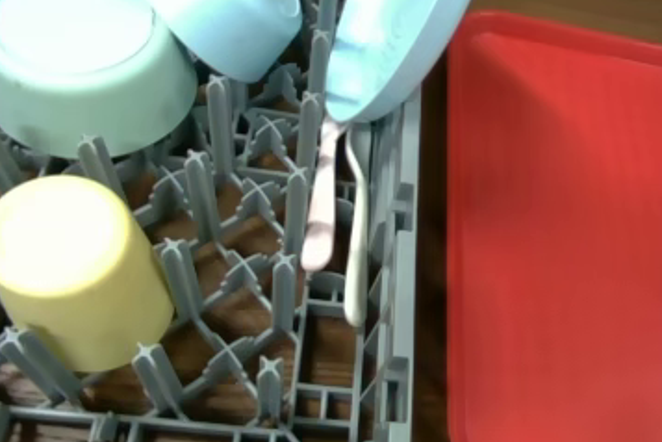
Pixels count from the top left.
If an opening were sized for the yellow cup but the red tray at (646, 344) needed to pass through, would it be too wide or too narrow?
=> too narrow
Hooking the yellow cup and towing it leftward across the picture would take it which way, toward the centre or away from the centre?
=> away from the centre
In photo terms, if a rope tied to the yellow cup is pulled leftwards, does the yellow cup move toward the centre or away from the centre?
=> away from the centre
